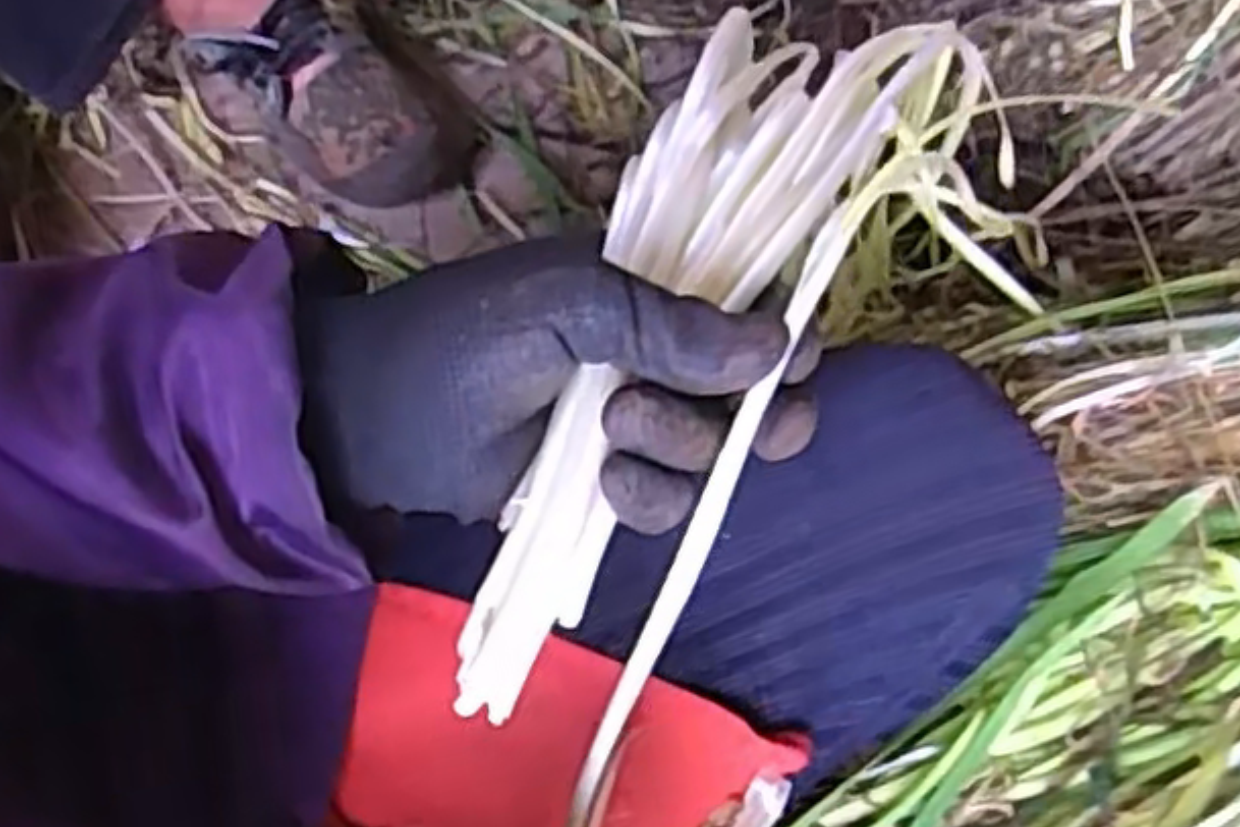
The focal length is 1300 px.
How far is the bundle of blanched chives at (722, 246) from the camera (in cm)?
35.5
